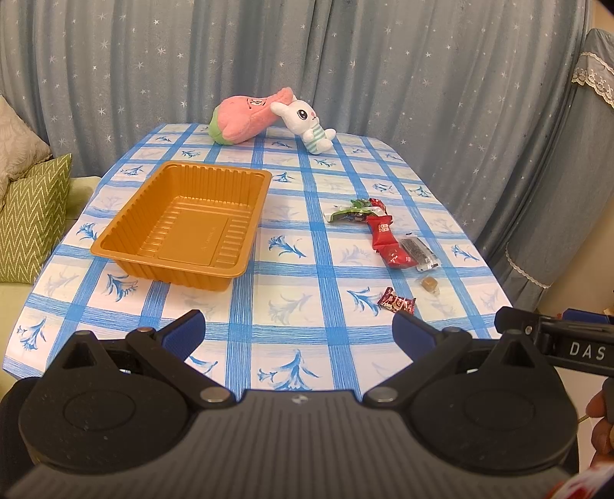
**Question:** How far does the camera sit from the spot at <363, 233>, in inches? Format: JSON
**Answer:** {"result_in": 20}

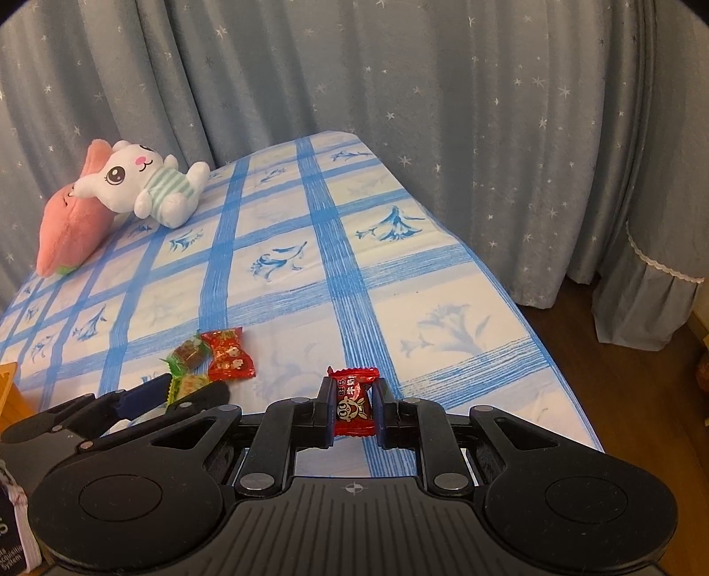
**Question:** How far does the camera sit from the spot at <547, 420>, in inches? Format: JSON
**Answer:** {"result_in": 6}

